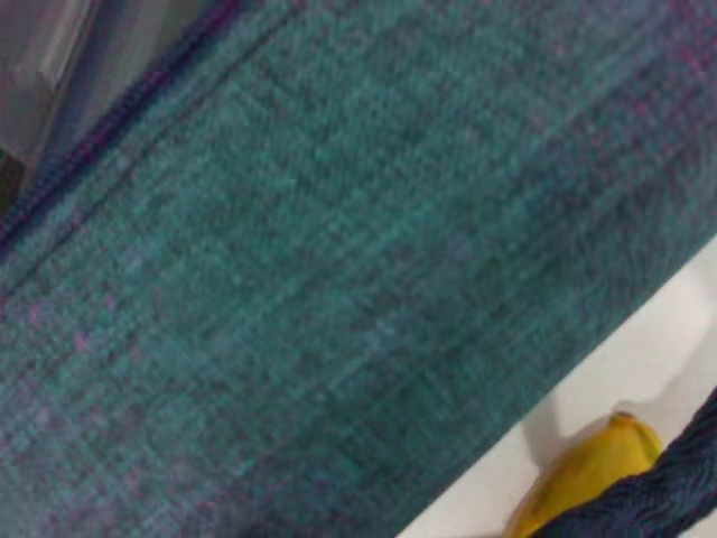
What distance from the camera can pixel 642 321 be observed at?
0.711ft

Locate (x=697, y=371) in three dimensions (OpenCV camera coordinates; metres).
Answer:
(0.104, 0.031, 0.215)

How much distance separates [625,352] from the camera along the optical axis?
0.217m

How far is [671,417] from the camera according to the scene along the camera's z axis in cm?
21.4

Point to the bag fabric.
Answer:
(337, 281)

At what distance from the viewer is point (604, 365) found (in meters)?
0.217

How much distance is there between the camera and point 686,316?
216 mm

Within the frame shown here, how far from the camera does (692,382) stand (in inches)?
8.45

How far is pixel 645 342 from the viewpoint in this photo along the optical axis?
216mm

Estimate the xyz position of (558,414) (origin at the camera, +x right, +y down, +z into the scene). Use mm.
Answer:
(61, 45, 217)

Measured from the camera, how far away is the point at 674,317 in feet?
0.708
